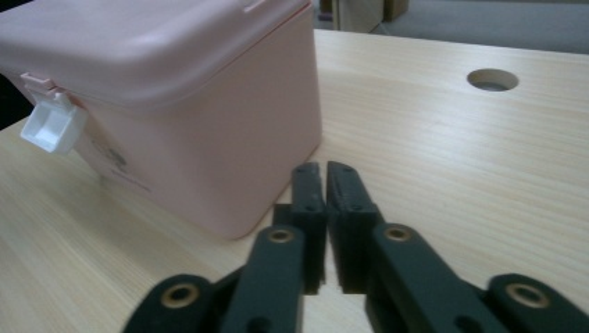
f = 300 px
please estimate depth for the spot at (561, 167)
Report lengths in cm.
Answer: 23.3 centimeters
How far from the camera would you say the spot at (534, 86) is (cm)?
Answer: 31.0 centimeters
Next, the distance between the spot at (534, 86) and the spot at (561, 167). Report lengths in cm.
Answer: 12.0 centimeters
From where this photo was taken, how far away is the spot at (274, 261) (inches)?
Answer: 2.4 inches
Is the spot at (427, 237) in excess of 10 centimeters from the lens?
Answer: yes
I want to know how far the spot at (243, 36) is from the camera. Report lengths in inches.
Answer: 6.3 inches
